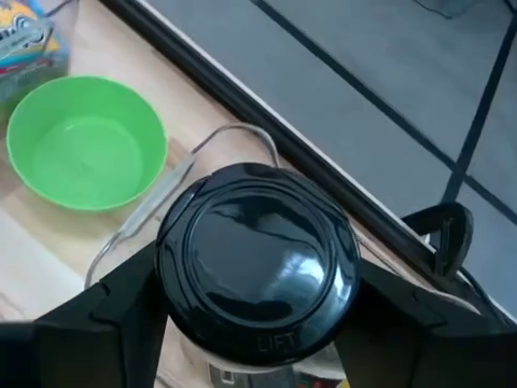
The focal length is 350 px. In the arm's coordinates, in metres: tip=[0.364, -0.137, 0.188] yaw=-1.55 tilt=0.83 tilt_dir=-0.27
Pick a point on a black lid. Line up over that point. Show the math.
Black lid: pixel (257, 258)
Where the gripper would land: (247, 254)
Error right in the image: about -0.011 m (measured in the arm's xy plane; from this camera angle, the point appears right of the landing spot)
Error up in the image: about -0.010 m
Image right, in the arm's axes = (cos(yaw), sin(yaw)) = (cos(-1.55), sin(-1.55)) = (0.021, -1.000)
Image up, in the arm's axes = (-sin(yaw), cos(yaw)) = (1.000, 0.021)
Move = error right * image right + error up * image up = -0.011 * (0.021, -1.000) + (-0.010) * (1.000, 0.021) = (-0.010, 0.011) m
New position = tip + move = (0.364, -0.137) + (-0.010, 0.011) = (0.354, -0.126) m
Length of the move = sqrt((-0.010)^2 + 0.011^2) = 0.015 m
Already lined up (within 0.02 m)? 0.015 < 0.02, so yes
